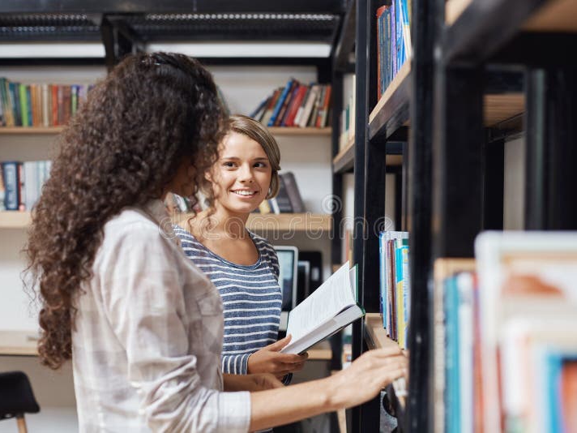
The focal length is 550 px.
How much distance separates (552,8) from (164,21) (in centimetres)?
248

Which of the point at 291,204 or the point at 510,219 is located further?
the point at 291,204

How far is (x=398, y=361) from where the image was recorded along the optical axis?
859mm

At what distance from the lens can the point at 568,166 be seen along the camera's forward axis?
1.85 ft

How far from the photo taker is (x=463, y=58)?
570 mm

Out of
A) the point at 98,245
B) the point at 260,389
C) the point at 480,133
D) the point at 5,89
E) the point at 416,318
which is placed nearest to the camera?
the point at 480,133

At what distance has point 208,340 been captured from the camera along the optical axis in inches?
36.3

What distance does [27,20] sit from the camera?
2651mm

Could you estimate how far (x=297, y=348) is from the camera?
1120 millimetres

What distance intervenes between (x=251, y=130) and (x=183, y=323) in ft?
3.08

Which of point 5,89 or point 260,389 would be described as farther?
point 5,89

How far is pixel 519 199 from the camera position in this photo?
1.28m

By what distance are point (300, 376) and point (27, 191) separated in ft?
5.71

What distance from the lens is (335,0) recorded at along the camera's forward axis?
2.24m

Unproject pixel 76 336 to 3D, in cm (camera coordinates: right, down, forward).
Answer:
(-34, 19, 89)

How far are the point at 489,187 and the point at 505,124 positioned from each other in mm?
233

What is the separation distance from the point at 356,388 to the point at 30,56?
285cm

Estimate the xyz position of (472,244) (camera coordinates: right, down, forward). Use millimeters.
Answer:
(199, 30, 599)

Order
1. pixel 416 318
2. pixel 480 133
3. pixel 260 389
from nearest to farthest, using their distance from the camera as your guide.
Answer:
pixel 480 133, pixel 416 318, pixel 260 389

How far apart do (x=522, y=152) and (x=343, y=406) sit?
0.80 m

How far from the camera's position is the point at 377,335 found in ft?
3.83

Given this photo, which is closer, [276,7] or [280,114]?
[276,7]

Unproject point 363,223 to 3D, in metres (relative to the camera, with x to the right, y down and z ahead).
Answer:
(0.19, 0.02, 1.42)
